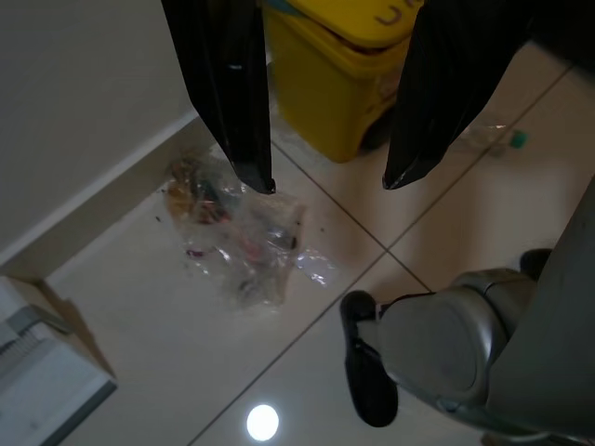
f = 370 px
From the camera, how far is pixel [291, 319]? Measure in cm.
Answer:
59.5
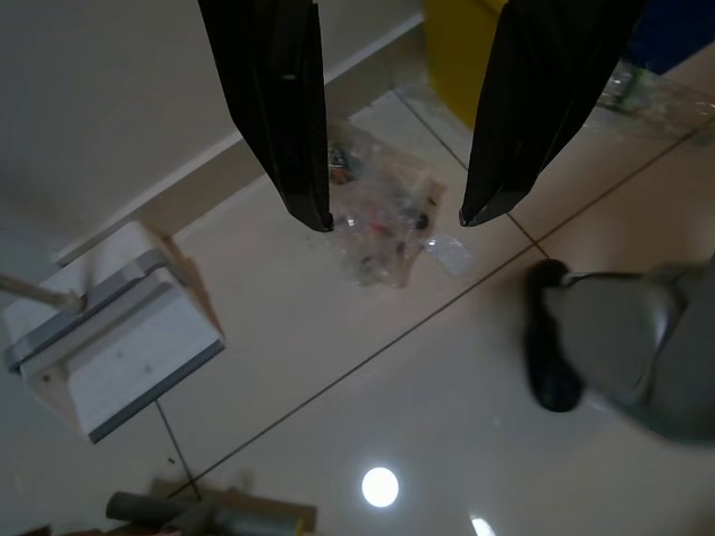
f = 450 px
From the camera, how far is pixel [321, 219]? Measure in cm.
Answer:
9.8
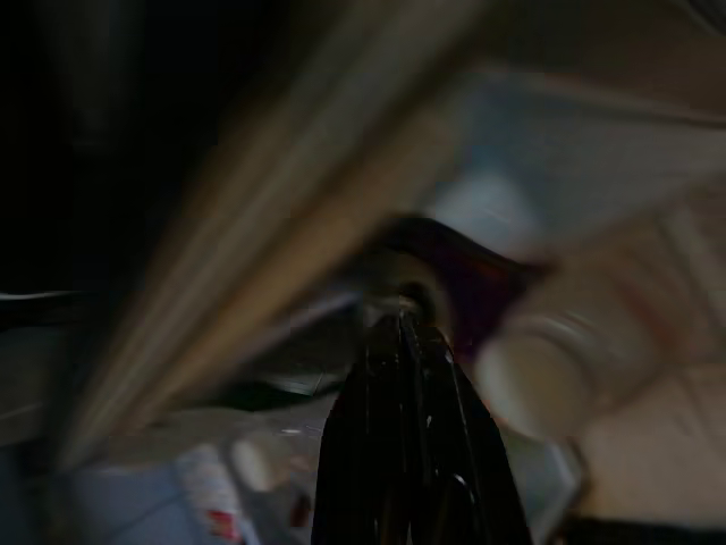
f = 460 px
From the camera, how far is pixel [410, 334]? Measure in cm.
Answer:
9.5
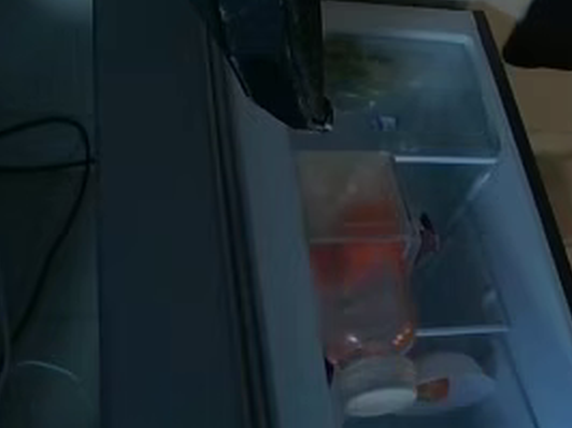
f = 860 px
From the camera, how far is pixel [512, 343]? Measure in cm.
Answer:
116.3
